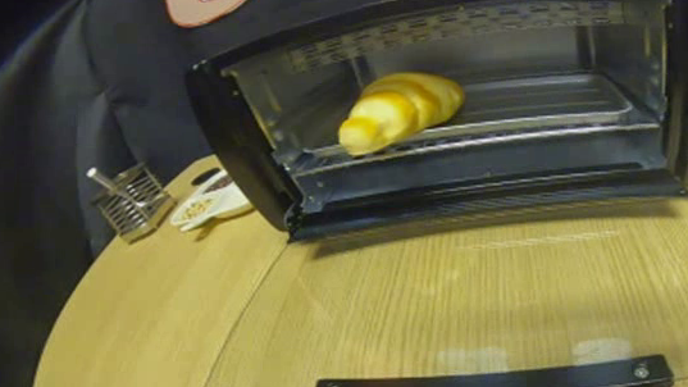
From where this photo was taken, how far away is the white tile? No white tile in this image
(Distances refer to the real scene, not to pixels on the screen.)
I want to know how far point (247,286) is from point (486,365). 22.0 centimetres
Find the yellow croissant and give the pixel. (399,109)
